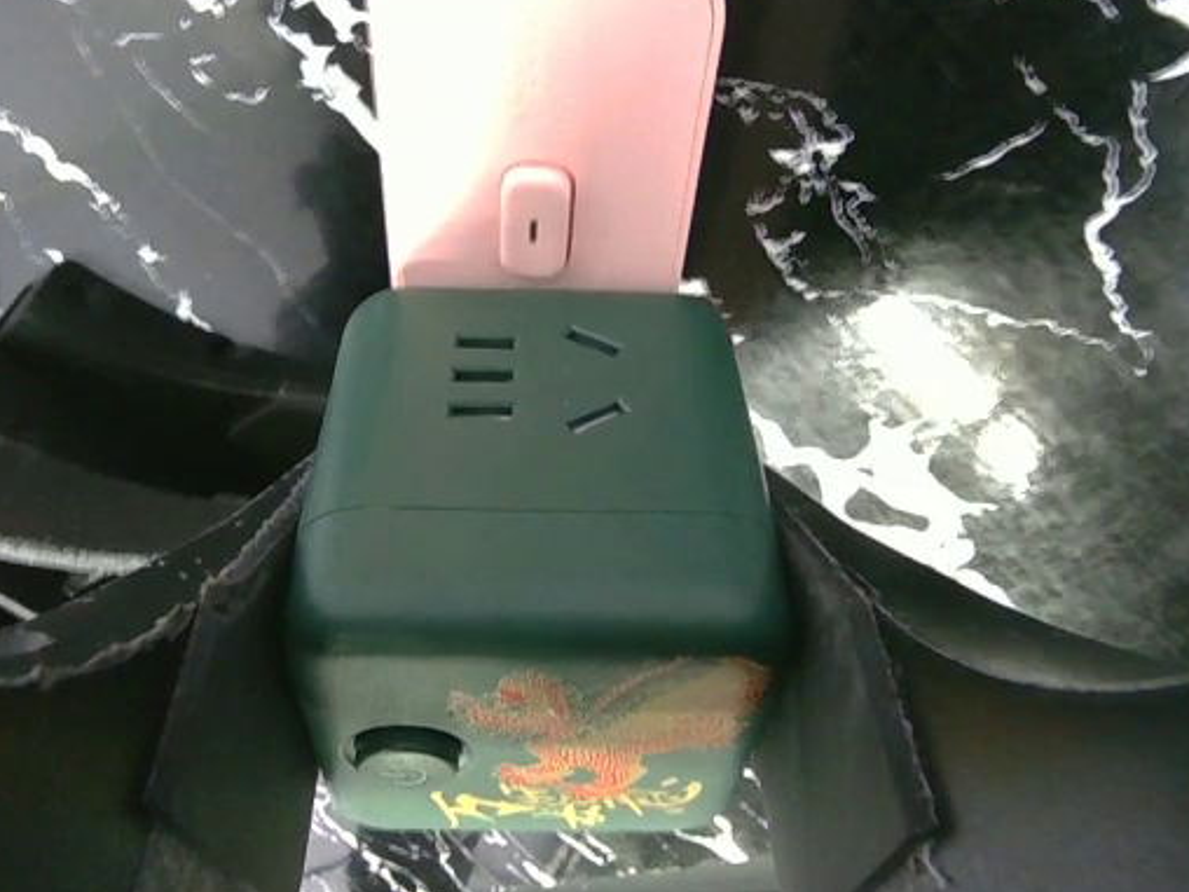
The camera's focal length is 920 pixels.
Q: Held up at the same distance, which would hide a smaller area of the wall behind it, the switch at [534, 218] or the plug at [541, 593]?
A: the switch
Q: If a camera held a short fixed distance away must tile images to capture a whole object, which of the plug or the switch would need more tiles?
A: the plug
